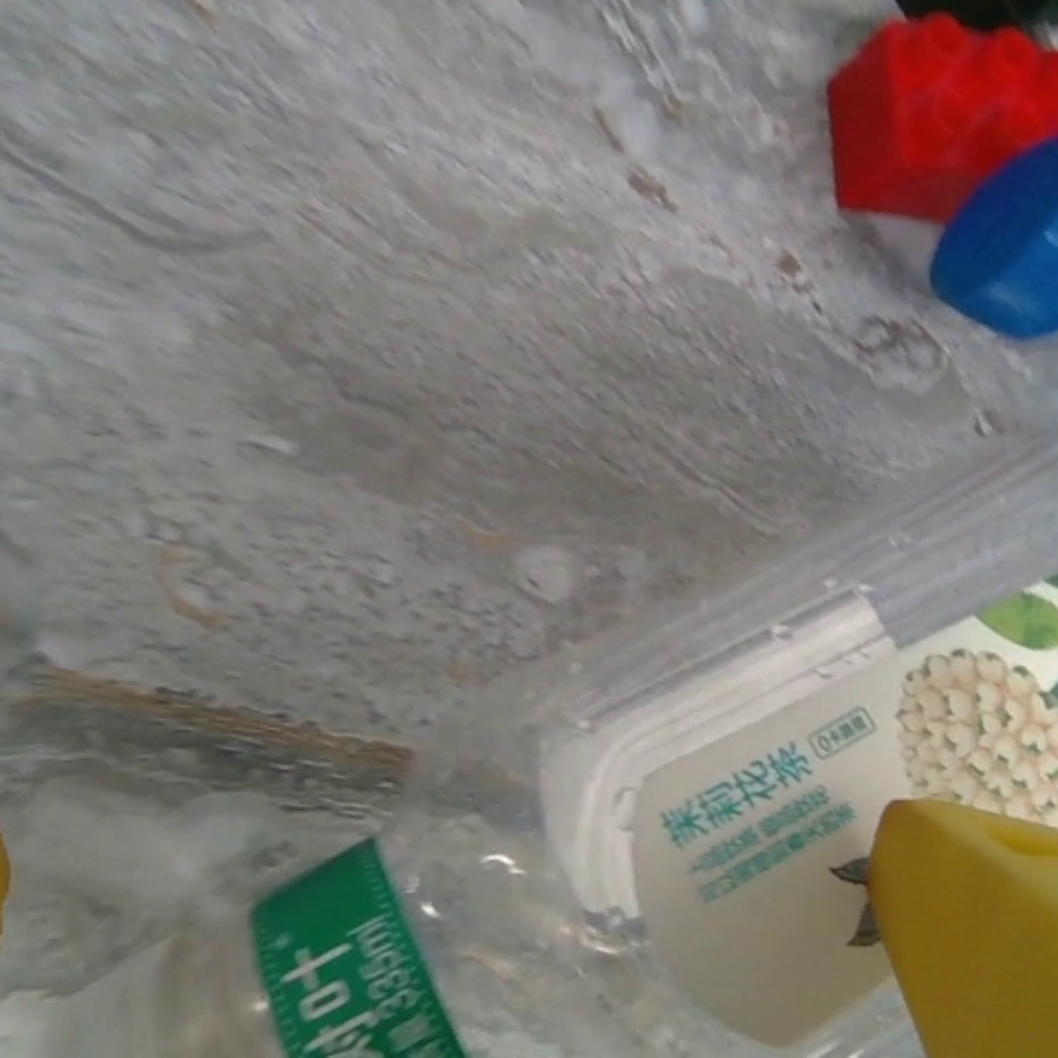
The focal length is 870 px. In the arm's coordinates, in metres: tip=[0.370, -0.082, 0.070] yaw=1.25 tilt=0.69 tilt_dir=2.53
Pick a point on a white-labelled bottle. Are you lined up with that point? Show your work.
White-labelled bottle: at (765, 827)
Going straight down, the gripper lands at: (360, 808)
Gap right in the picture ≈ 0.036 m
Gap up in the picture ≈ 0.002 m
Picture right, in the arm's axes = (cos(yaw), sin(yaw)) = (cos(1.25), sin(1.25)) = (0.315, 0.949)
Picture up, in the arm's axes = (-sin(yaw), cos(yaw)) = (-0.949, 0.315)
Move = gap right × picture right + gap up × picture up = 0.036 × (0.315, 0.949) + 0.002 × (-0.949, 0.315) = (0.009, 0.035) m
Target = tip + move = (0.370, -0.082) + (0.009, 0.035) = (0.379, -0.047) m
Length of the move = √(0.009² + 0.035²) = 0.036 m
Lined up (within 0.02 m)? 0.036 ≥ 0.02, so no
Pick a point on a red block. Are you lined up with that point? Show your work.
Red block: at (951, 113)
Going straight down, the gripper lands at: (360, 808)
Gap right in the picture ≈ 0.108 m
Gap up in the picture ≈ 0.128 m
Picture right, in the arm's axes = (cos(yaw), sin(yaw)) = (cos(1.25), sin(1.25)) = (0.315, 0.949)
Picture up, in the arm's axes = (-sin(yaw), cos(yaw)) = (-0.949, 0.315)
Move = gap right × picture right + gap up × picture up = 0.108 × (0.315, 0.949) + 0.128 × (-0.949, 0.315) = (-0.087, 0.143) m
Target = tip + move = (0.370, -0.082) + (-0.087, 0.143) = (0.283, 0.061) m
Length of the move = √((-0.087)² + 0.143²) = 0.167 m
Lined up (within 0.02 m)? 0.167 ≥ 0.02, so no
